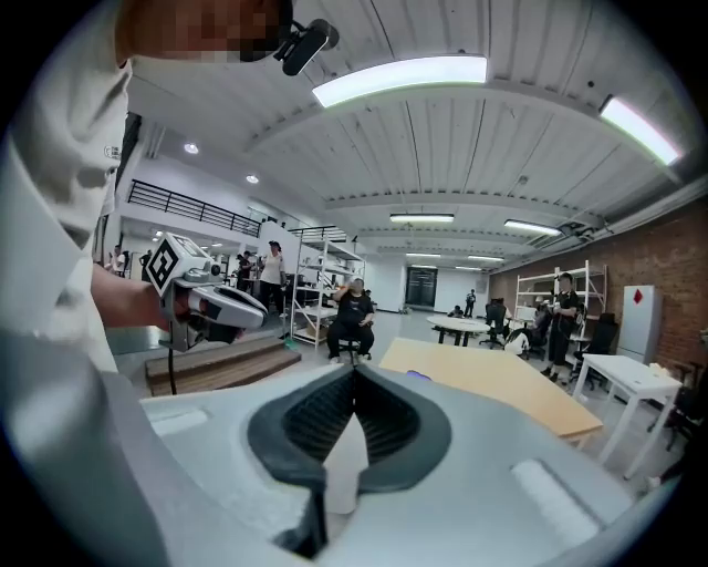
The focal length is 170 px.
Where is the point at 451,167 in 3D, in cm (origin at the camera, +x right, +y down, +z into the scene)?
(138.9, -166.6, 192.2)

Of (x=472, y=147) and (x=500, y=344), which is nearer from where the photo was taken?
(x=472, y=147)

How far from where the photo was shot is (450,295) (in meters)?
5.79

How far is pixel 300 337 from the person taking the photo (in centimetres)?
299.3

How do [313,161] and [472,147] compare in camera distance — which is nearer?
[472,147]

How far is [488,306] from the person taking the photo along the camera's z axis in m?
3.43

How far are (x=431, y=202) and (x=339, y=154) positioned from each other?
174.4 cm

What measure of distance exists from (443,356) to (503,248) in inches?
230.57

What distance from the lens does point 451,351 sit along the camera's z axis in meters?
1.10

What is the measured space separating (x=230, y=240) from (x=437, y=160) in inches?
355.00

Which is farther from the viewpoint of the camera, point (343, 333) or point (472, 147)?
point (343, 333)

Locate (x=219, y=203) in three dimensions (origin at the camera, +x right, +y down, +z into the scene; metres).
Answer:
(-6.209, -3.693, 5.990)

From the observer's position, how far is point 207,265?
0.22 metres

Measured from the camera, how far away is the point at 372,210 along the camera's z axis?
12.677ft

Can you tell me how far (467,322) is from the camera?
2409 millimetres

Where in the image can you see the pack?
(418, 377)

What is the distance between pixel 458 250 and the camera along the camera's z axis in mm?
5399

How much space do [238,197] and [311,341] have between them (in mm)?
8303
